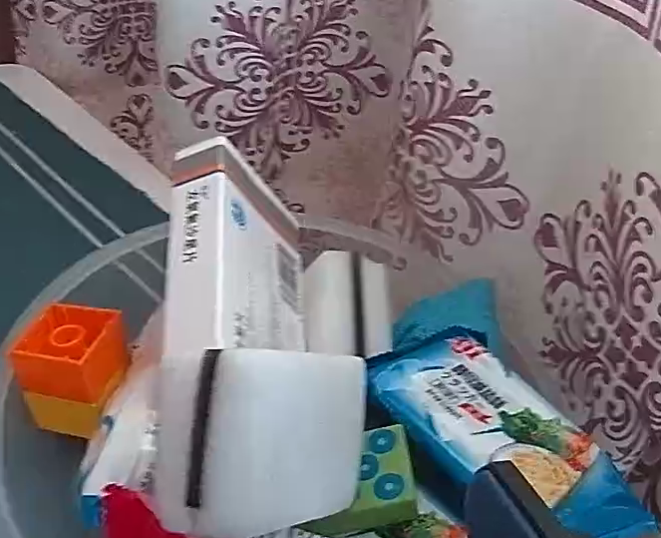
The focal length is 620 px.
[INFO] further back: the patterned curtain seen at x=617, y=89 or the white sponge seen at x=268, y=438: The patterned curtain.
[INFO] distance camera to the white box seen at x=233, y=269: 19.3 cm.
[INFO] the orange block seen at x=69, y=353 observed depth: 19.7 cm.
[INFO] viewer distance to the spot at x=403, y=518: 18.0 cm.
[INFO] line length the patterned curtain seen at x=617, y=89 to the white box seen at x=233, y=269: 14.9 cm.
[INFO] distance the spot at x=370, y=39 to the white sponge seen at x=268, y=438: 27.0 cm.
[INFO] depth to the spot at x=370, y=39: 34.2 cm.
